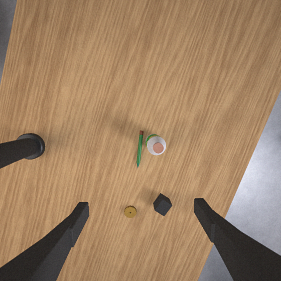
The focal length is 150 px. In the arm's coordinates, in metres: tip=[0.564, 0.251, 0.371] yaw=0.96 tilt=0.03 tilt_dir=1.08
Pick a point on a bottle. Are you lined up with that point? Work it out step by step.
Bottle: at (155, 144)
Going straight down, the gripper lands at: (136, 140)
Error right in the image ≈ 0.054 m
Error up in the image ≈ 0.005 m (measured in the arm's xy plane; from this camera angle, the point appears below the landing spot)
Image right, in the arm's axes = (cos(yaw), sin(yaw)) = (cos(0.96), sin(0.96)) = (0.574, 0.819)
Image up, in the arm's axes = (-sin(yaw), cos(yaw)) = (-0.819, 0.574)
Move = error right * image right + error up * image up = 0.054 * (0.574, 0.819) + 0.005 * (-0.819, 0.574) = (0.027, 0.047) m
Target = tip + move = (0.564, 0.251) + (0.027, 0.047) = (0.591, 0.298) m
Length of the move = sqrt(0.027^2 + 0.047^2) = 0.054 m
Lined up (within 0.02 m)? 0.054 >= 0.02, so no
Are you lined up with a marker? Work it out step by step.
Marker: at (139, 147)
Going straight down, the gripper lands at: (136, 140)
Error right in the image ≈ 0.011 m
Error up in the image ≈ -0.023 m
Image right, in the arm's axes = (cos(yaw), sin(yaw)) = (cos(0.96), sin(0.96)) = (0.574, 0.819)
Image up, in the arm's axes = (-sin(yaw), cos(yaw)) = (-0.819, 0.574)
Move = error right * image right + error up * image up = 0.011 * (0.574, 0.819) + (-0.023) * (-0.819, 0.574) = (0.025, -0.004) m
Target = tip + move = (0.564, 0.251) + (0.025, -0.004) = (0.589, 0.247) m
Length of the move = sqrt(0.025^2 + (-0.004)^2) = 0.025 m
Lined up (within 0.02 m)? 0.025 >= 0.02, so no
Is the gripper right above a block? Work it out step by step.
Block: at (162, 204)
Going straight down, the gripper lands at: (136, 140)
Error right in the image ≈ 0.082 m
Error up in the image ≈ -0.223 m
Image right, in the arm's axes = (cos(yaw), sin(yaw)) = (cos(0.96), sin(0.96)) = (0.574, 0.819)
Image up, in the arm's axes = (-sin(yaw), cos(yaw)) = (-0.819, 0.574)
Move = error right * image right + error up * image up = 0.082 * (0.574, 0.819) + (-0.223) * (-0.819, 0.574) = (0.230, -0.061) m
Target = tip + move = (0.564, 0.251) + (0.230, -0.061) = (0.794, 0.190) m
Length of the move = sqrt(0.230^2 + (-0.061)^2) = 0.238 m
Lined up (within 0.02 m)? 0.238 >= 0.02, so no
